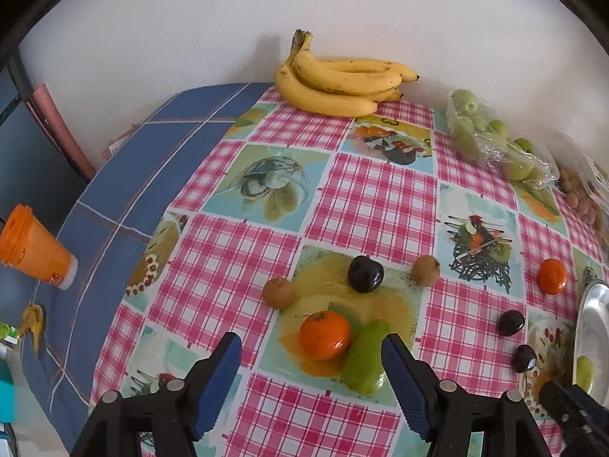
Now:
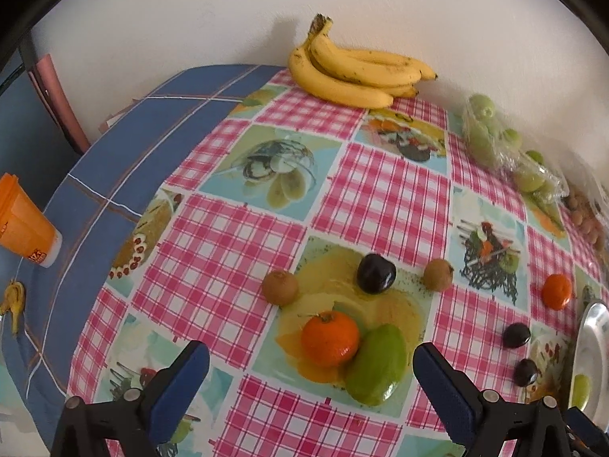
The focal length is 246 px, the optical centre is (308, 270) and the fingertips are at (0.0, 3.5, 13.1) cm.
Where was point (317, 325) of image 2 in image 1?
[311, 323]
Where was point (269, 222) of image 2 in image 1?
[267, 235]
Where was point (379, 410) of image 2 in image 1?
[377, 400]
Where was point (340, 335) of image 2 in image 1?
[331, 331]
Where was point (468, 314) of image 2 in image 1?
[460, 305]
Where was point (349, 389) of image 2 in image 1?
[345, 381]
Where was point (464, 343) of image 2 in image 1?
[457, 333]
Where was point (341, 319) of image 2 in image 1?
[331, 317]
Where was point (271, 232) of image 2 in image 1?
[269, 243]
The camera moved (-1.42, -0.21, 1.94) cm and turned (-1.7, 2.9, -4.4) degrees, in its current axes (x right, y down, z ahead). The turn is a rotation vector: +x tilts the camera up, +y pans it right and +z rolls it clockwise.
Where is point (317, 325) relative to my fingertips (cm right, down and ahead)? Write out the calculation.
Match in image 1: (311, 323)
Lens distortion: small
Corrected for the turn = (311, 323) rotated by (1.7, -2.9, 4.4) degrees = (295, 315)
Parallax in x = 295 − 317 = -22 px
Pixels from centre = 295 − 308 = -13 px
Depth = (focal length × move right − pixels from centre × move ahead) ÷ parallax = (246 × (-1.42) − (-13) × 1.94) ÷ (-22) = (-349.32 − (-25.22)) ÷ (-22) = -324.1 ÷ (-22) = 14.7 cm
Right of the camera = (x − centre x) × depth ÷ focal length = (317 − 308) × 14.7 ÷ 246 = 0.5 cm
Down from the camera = (y − centre y) × depth ÷ focal length = (325 − 270) × 14.7 ÷ 246 = 3.3 cm
Offset = (right, down, depth) − fingertips = (0.5, 3.3, 14.7) − (0.0, 3.5, 13.1) = (0.5, -0.2, 1.6) cm
Between the fingers? no
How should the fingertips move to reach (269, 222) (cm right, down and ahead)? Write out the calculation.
Match in image 1: (267, 235)
Lens distortion: small
Corrected for the turn = (267, 235) rotated by (1.7, -2.9, 4.4) degrees = (257, 224)
Parallax in x = 257 − 269 = -12 px
Pixels from centre = 257 − 308 = -51 px
Depth = (focal length × move right − pixels from centre × move ahead) ÷ parallax = (246 × (-1.42) − (-51) × 1.94) ÷ (-12) = (-349.32 − (-98.94)) ÷ (-12) = -250.38 ÷ (-12) = 20.9 cm
Right of the camera = (x − centre x) × depth ÷ focal length = (269 − 308) × 20.9 ÷ 246 = -3.3 cm
Down from the camera = (y − centre y) × depth ÷ focal length = (222 − 270) × 20.9 ÷ 246 = -4.1 cm
Offset = (right, down, depth) − fingertips = (-3.3, -4.1, 20.9) − (0.0, 3.5, 13.1) = (-3.3, -7.6, 7.8) cm
Between the fingers? no
